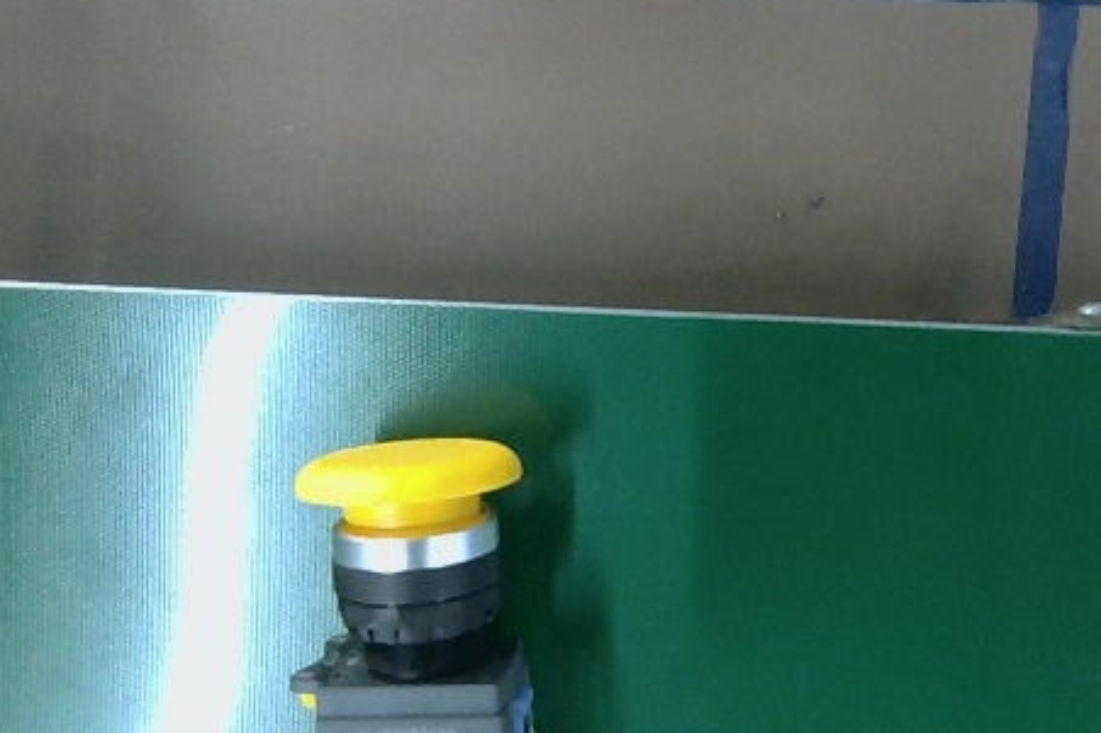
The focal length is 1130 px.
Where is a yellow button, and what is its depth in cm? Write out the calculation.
Location: (422, 483)
Opposite edges: (295, 485), (505, 485)
Size in pixels = 505 - 295 = 210 px
Physical size ~ 3.8 cm
Distance = focal length * physical size / size in pixels = 1130 * 3.8 / 210 = 20.4 cm
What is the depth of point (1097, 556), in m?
0.211
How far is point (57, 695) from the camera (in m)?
0.225
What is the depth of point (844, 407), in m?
0.213
